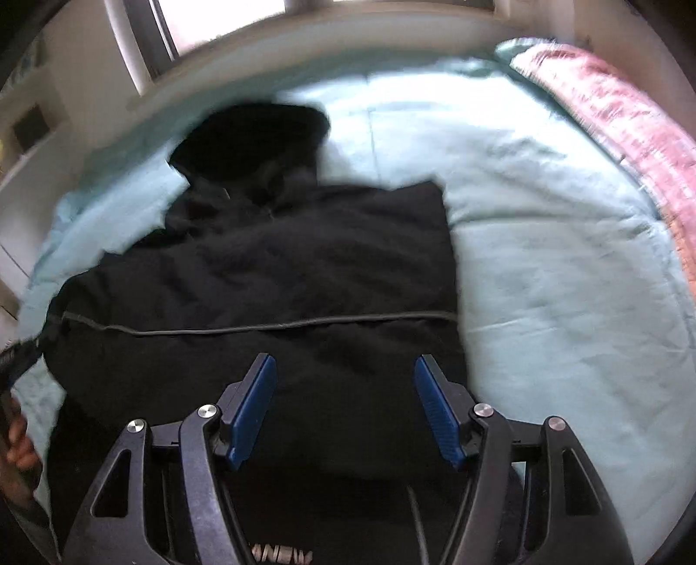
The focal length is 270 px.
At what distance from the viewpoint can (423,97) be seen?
0.432m

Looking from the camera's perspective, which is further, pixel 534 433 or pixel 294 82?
pixel 294 82

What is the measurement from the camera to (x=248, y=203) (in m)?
0.303

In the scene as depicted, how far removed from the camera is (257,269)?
206 millimetres

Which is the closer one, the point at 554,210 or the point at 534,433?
the point at 534,433

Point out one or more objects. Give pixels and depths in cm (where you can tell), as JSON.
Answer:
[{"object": "pink patterned pillow", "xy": [622, 113]}, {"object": "light blue bed", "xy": [566, 270], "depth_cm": 19.2}, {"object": "black hooded jacket", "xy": [279, 270], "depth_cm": 20.2}]

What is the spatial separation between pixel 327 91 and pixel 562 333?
65.7 centimetres

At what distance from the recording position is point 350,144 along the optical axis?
0.367 metres

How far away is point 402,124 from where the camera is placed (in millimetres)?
379

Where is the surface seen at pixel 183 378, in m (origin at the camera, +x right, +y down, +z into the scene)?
(-0.119, 0.065, 0.162)

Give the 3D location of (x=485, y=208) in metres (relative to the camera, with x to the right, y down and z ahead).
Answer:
(0.149, -0.087, 0.250)

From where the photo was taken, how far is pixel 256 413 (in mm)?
88

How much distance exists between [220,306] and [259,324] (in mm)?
40

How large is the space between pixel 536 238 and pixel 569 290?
65 mm

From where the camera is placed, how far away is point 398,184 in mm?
293

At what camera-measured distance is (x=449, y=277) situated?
19.1 centimetres

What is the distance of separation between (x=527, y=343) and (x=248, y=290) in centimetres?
22.1

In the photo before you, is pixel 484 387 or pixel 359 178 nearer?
pixel 484 387
